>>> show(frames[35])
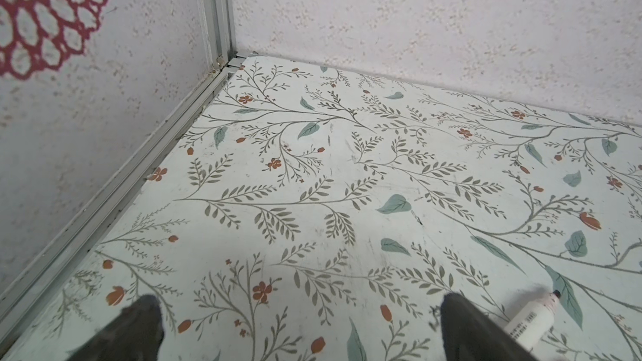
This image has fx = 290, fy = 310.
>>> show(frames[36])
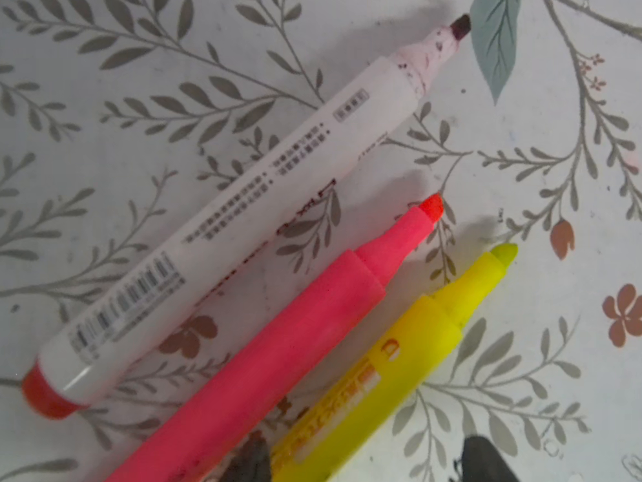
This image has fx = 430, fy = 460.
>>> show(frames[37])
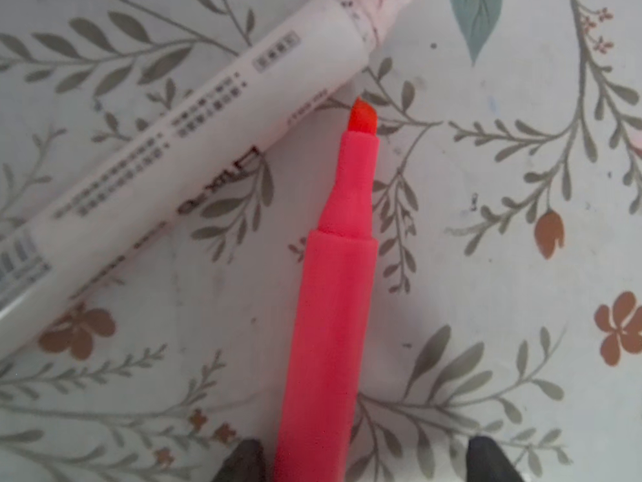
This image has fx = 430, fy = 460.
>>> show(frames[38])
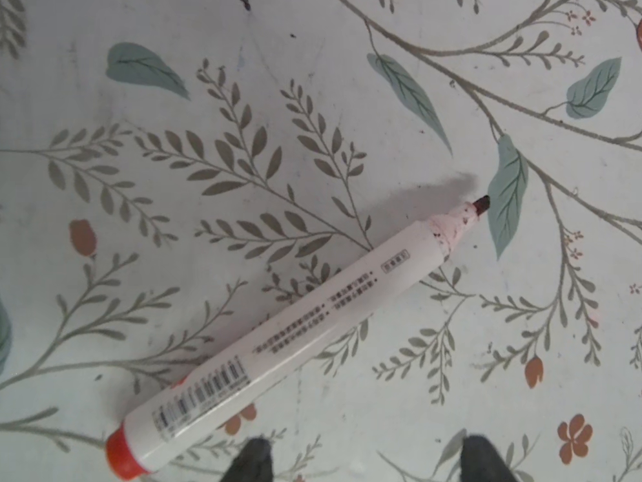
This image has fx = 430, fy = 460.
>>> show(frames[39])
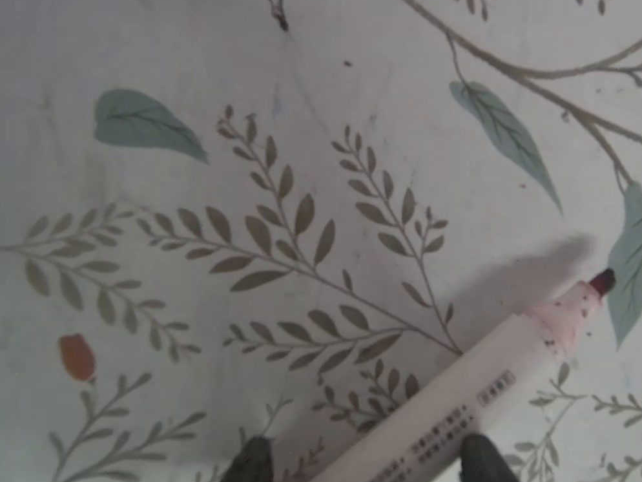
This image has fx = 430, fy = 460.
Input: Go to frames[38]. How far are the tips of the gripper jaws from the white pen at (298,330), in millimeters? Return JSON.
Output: {"estimate_mm": 41}
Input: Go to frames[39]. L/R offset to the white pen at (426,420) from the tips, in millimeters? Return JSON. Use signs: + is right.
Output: {"right_mm": 12}
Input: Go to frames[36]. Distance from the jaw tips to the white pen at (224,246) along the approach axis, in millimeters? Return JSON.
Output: {"estimate_mm": 22}
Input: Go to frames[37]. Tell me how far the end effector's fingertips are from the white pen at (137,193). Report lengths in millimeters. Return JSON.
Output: {"estimate_mm": 70}
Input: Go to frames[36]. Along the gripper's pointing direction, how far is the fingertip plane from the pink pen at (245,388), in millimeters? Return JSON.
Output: {"estimate_mm": 13}
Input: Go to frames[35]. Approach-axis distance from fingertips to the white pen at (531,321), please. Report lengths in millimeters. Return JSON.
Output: {"estimate_mm": 54}
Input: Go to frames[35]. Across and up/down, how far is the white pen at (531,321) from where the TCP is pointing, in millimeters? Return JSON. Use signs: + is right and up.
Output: {"right_mm": 145, "up_mm": -88}
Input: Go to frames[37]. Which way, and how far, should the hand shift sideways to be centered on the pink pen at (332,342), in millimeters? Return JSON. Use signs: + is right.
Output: {"right_mm": -7}
